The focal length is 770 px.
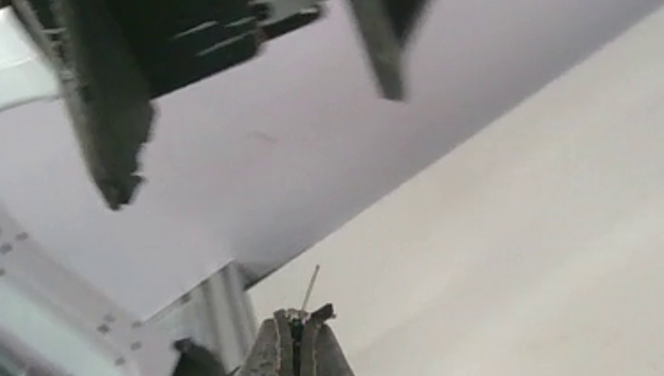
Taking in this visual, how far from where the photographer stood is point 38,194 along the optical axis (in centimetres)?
83.3

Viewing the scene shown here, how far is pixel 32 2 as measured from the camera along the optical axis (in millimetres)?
188

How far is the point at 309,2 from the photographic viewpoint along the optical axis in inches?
9.34

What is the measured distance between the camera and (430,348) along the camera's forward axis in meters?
0.67

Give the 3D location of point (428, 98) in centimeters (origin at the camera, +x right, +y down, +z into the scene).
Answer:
(11.0, -10.2, 89.9)

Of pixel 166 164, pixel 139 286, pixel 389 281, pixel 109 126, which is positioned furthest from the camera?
pixel 139 286

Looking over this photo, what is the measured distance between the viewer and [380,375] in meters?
0.68

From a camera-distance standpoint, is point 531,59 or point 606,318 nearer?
point 606,318

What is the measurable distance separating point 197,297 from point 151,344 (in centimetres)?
33.8

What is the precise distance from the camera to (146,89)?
23.1 centimetres

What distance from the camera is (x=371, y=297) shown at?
0.76 meters

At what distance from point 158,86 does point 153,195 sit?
65.0 centimetres

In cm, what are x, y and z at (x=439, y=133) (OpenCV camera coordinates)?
(12.6, -6.3, 92.4)

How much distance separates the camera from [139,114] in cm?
21.2

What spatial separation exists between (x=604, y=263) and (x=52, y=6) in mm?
542

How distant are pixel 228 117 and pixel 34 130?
205mm

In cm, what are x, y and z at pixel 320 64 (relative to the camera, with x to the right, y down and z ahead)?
(-1.4, -13.3, 84.7)

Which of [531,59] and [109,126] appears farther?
[531,59]

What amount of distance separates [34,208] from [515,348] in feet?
1.77

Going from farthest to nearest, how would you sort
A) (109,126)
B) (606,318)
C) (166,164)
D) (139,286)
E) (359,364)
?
(139,286) → (166,164) → (359,364) → (606,318) → (109,126)

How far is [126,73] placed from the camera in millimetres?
217

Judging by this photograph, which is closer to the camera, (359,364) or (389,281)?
(359,364)

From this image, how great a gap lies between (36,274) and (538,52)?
24.48 inches
